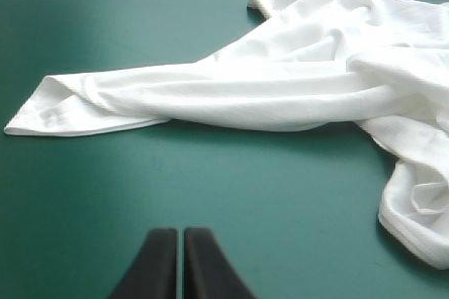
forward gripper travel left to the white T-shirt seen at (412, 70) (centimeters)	28.7
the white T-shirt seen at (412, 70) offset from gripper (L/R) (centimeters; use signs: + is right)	+18.6
